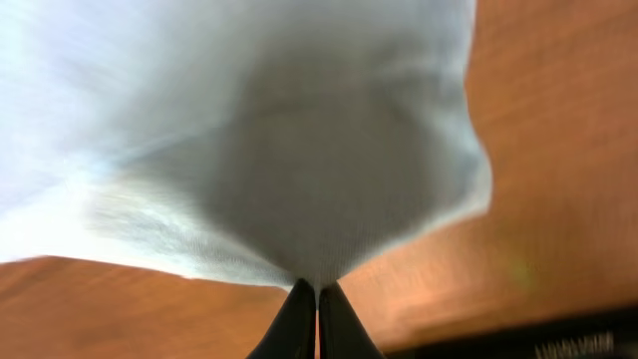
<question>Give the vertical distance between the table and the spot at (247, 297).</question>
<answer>0 mm</answer>
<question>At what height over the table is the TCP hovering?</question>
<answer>87 mm</answer>
